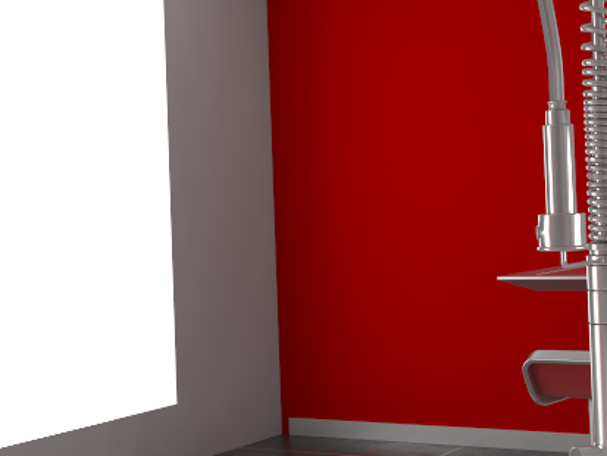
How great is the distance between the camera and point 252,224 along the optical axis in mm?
6964

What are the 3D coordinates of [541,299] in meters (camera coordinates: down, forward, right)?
(0.35, 6.32, 1.16)

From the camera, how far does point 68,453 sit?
576cm

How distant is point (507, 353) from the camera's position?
643 cm

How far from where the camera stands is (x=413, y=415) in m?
6.72

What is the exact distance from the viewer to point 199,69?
21.6ft

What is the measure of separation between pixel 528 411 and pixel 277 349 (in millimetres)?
1478

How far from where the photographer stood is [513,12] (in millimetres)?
6341

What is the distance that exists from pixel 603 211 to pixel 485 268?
5.28m

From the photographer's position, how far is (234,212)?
6.83 meters

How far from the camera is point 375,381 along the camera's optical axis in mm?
6838

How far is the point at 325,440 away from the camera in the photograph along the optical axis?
6.90 m

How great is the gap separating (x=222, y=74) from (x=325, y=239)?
1.03 metres

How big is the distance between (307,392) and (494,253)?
1340mm

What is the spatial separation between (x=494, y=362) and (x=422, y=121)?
1272mm

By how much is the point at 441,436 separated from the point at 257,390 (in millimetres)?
1024

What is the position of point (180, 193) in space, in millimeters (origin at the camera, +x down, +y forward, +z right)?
(-172, 6450, -602)

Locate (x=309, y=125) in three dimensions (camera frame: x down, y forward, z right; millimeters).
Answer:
(-550, 7001, 34)
